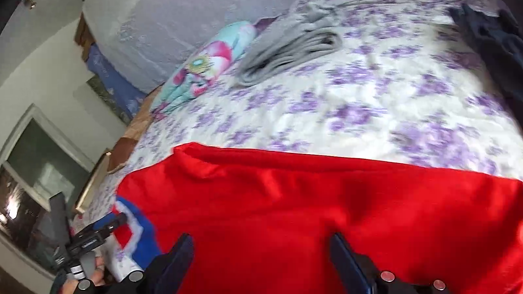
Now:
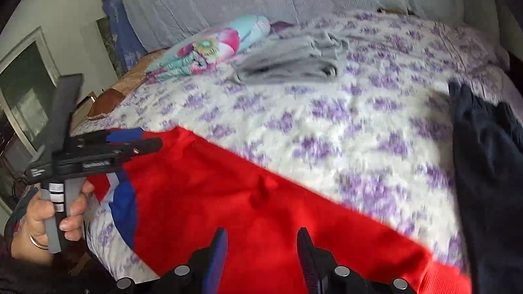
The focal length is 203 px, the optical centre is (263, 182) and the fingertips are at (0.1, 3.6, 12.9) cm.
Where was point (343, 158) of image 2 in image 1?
[389, 115]
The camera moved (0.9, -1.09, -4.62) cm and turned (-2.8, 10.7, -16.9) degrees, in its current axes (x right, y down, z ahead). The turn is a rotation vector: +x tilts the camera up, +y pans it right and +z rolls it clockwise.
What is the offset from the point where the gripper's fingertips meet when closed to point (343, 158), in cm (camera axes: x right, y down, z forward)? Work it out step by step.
In image 1: (389, 115)
Lens distortion: too large to triangulate
Depth by eye ≈ 21.6 cm
Right of the camera ≈ 9.1 cm
Down from the camera ≈ -2.6 cm
From the fingertips = (right, down, depth) - fingertips = (9.1, -2.6, 21.6) - (0.1, 3.6, 12.9) = (9.0, -6.2, 8.7) cm
Between the fingers? no
